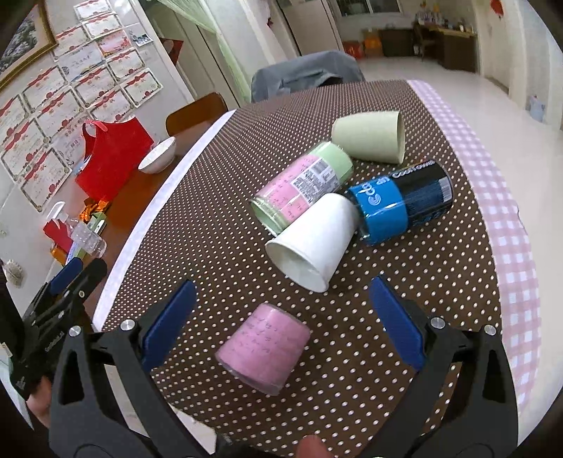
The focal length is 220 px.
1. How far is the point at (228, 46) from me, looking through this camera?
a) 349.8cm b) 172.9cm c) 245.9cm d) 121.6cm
b
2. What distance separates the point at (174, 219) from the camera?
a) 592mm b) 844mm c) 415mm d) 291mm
c
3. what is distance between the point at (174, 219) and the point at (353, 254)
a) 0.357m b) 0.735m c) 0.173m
a
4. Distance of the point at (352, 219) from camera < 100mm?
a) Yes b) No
b
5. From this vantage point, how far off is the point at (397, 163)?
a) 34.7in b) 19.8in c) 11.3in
c
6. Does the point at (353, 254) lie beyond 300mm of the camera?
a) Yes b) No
b
